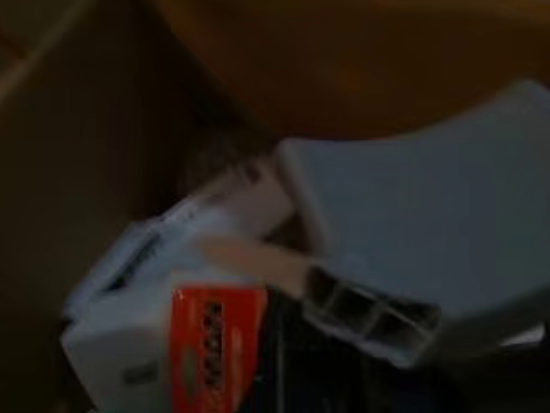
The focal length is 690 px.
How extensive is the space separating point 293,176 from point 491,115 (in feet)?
0.110

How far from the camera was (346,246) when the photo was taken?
0.269 ft

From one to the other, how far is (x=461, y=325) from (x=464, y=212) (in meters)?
0.019

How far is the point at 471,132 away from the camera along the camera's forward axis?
105 millimetres

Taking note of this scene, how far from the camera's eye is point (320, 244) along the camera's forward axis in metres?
0.084

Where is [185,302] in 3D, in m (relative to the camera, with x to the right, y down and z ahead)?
(-0.043, 0.046, 0.333)

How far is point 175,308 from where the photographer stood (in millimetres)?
335

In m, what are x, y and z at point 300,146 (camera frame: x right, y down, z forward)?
(0.004, -0.009, 0.107)

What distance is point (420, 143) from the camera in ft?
0.349

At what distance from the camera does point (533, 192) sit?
0.281ft

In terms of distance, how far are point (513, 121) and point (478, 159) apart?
0.011m

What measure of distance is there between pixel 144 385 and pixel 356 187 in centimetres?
29.0

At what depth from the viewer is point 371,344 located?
7.6 cm

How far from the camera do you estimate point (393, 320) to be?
77mm

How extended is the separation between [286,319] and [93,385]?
31.3cm

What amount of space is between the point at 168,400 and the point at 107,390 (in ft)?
0.133

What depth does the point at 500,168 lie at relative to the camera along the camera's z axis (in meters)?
0.094

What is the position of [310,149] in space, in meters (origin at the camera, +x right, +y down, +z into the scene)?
(0.006, -0.009, 0.106)
